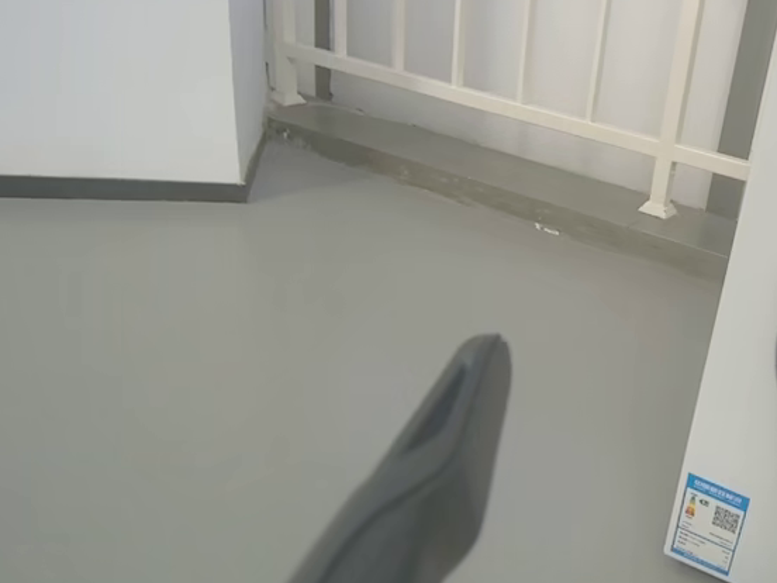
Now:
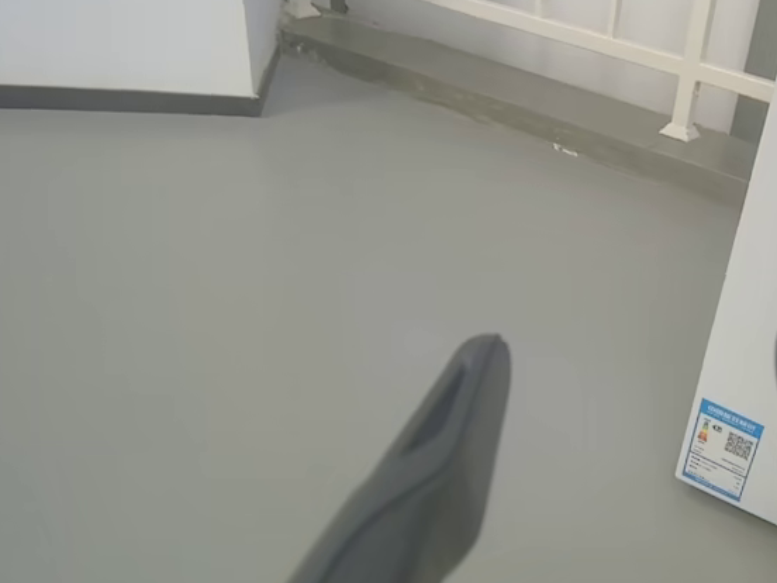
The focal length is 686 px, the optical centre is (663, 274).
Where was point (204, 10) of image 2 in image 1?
[194, 101]
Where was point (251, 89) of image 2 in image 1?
[238, 175]
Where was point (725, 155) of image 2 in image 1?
[703, 231]
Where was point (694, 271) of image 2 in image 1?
[675, 345]
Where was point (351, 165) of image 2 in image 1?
[335, 248]
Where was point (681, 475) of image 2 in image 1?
[670, 551]
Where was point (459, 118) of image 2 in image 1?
[442, 200]
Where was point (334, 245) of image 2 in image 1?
[319, 329]
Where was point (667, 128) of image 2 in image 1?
[646, 206]
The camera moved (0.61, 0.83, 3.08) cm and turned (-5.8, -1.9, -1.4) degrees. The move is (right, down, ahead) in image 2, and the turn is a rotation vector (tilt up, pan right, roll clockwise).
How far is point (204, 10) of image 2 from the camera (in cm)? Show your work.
Same point in image 1: (194, 101)
Lens distortion: too large to triangulate
Depth ≈ 134.9 cm
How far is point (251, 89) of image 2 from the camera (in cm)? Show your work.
Same point in image 1: (238, 175)
Lens distortion: too large to triangulate
Depth ≈ 145.4 cm
